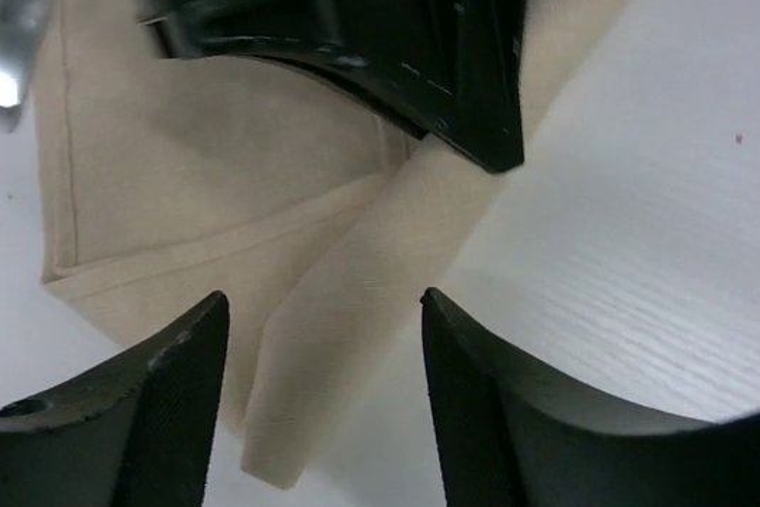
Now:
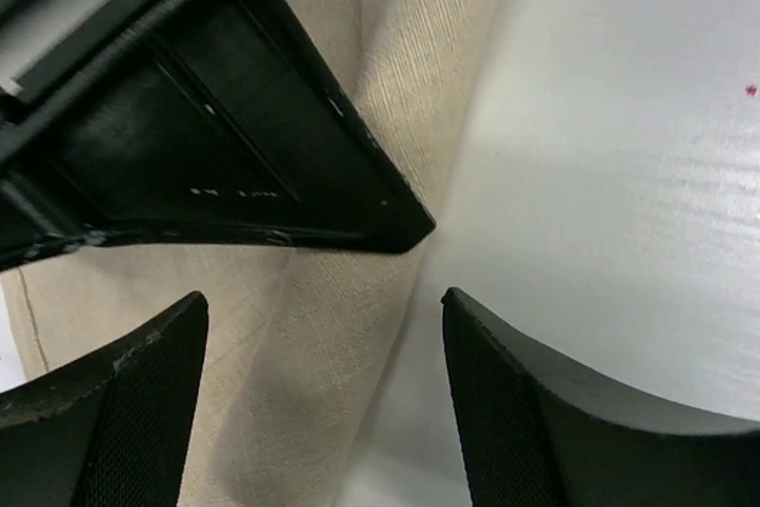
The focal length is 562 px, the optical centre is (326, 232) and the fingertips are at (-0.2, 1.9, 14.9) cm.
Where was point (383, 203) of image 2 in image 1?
[505, 130]
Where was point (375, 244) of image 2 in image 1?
[483, 159]
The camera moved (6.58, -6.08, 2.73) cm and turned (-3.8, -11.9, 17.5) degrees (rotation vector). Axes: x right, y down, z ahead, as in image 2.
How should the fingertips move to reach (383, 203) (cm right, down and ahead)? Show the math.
In image 1: (505, 130)
Lens distortion: small
Without the rotation = (505, 130) rotated by (3.8, 11.9, -17.5) degrees = (597, 7)
Parallax in x = 597 - 383 = 214 px
Pixels from centre = 597 - 326 = 271 px
Depth = (focal length * move right - pixels from centre * move ahead) / parallax = (562 * 6.58 - 271 * 2.73) / 214 = (3697.96 - 739.83) / 214 = 2958.13 / 214 = 13.8 cm
Right of the camera = (x - centre x) * depth / focal length = (383 - 326) * 13.8 / 562 = 1.4 cm
Down from the camera = (y - centre y) * depth / focal length = (203 - 232) * 13.8 / 562 = -0.7 cm
From the fingertips = (right, down, depth) - fingertips = (1.4, -0.7, 13.8) - (-0.2, 1.9, 14.9) = (1.6, -2.6, -1.1) cm
Between the fingers? no
